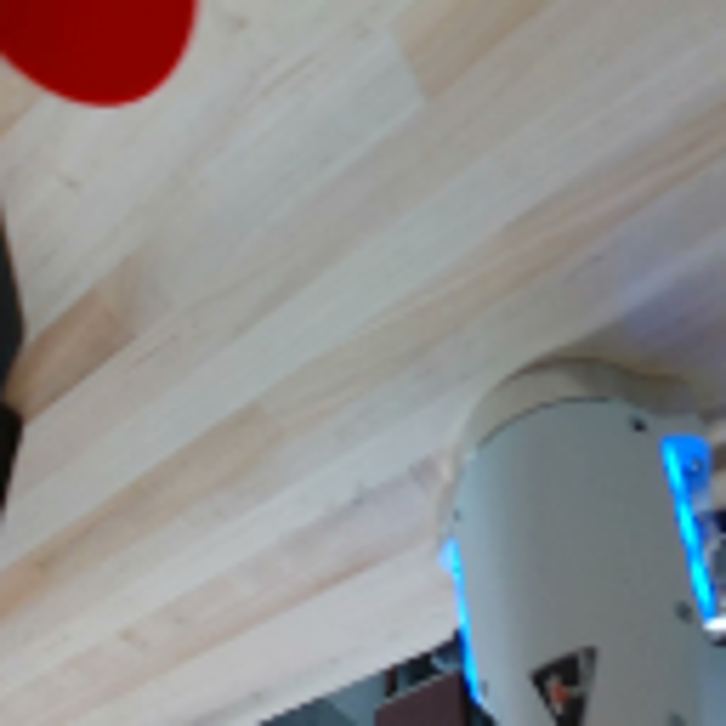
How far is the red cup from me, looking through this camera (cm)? 22.8 cm
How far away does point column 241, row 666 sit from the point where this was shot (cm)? 67.5 cm
